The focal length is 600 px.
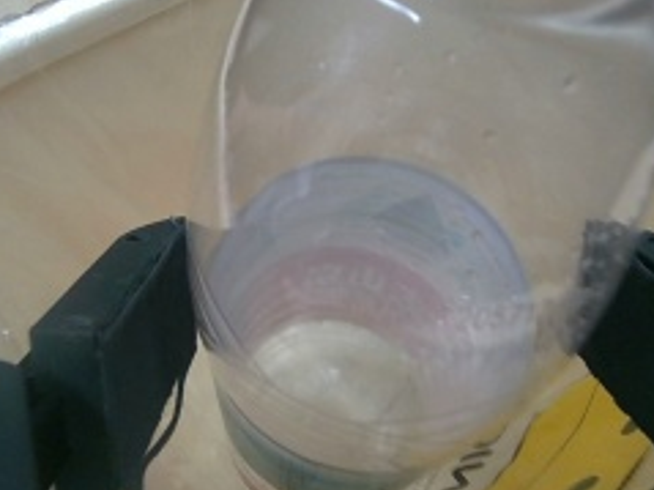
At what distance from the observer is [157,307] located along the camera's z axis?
0.080 m

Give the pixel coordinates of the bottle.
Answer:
(439, 146)

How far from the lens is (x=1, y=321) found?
0.337 feet

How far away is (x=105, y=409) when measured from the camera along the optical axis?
0.224ft

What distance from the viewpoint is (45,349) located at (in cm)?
6.7

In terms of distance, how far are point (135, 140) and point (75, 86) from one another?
1.01 inches

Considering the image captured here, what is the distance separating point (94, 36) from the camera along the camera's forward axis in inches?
5.52

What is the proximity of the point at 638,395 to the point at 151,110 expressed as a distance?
13.6 centimetres

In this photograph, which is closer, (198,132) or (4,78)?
(4,78)

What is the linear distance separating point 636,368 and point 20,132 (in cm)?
13.6

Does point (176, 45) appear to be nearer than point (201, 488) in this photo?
Yes

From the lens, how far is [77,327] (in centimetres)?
6.7

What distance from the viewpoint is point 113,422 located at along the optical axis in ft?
0.227

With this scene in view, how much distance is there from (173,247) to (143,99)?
0.291ft

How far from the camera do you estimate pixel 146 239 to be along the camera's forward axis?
88 millimetres

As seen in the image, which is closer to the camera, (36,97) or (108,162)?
(36,97)

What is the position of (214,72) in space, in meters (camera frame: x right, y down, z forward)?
(-0.033, -0.050, 0.171)

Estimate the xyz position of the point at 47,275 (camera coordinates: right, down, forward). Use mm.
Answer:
(-72, 8, 154)
